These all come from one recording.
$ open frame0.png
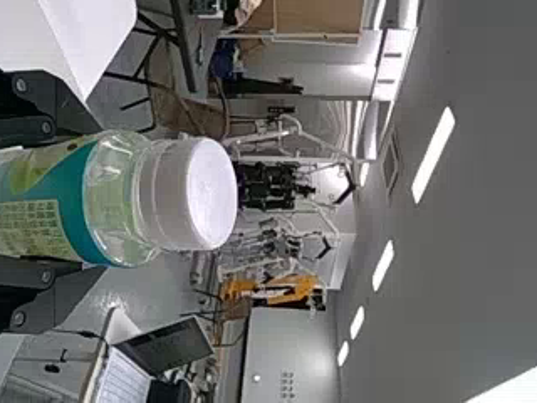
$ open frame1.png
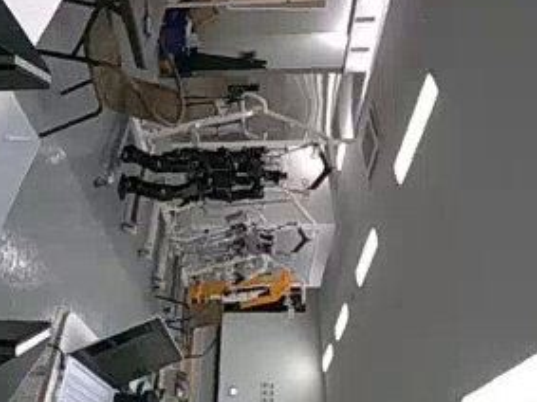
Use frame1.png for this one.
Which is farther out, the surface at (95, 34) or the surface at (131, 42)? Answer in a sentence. The surface at (95, 34) sits farther back.
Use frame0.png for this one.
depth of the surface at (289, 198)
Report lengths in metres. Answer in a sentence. I'd say 3.28 m.
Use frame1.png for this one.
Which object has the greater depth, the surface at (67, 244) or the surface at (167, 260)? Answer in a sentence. I'd go with the surface at (167, 260).
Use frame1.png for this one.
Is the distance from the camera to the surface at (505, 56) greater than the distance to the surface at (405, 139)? No.
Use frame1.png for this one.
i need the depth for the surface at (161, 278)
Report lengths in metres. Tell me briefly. About 4.41 m from the camera.
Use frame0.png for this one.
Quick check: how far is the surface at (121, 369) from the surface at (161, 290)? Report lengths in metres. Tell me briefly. Roughly 2.50 m in a straight line.
